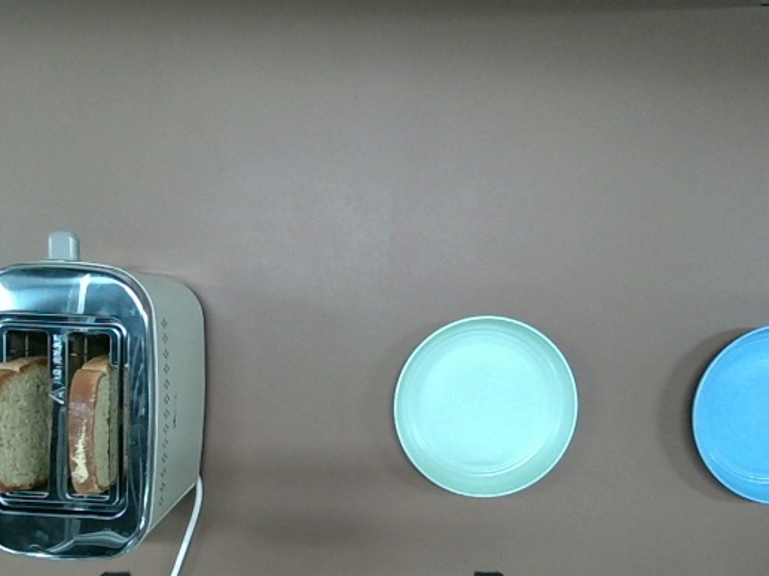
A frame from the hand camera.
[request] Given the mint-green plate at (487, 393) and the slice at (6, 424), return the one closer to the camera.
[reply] That would be the slice.
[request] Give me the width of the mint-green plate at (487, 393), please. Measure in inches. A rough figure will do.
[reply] Around 8 inches across.
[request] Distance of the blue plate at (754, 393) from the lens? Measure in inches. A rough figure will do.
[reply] Close to 25 inches.
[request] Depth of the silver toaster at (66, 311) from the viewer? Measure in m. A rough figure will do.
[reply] 0.46 meters from the camera.
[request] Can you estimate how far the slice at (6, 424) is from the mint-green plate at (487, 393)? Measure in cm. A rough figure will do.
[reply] It's about 46 centimeters.
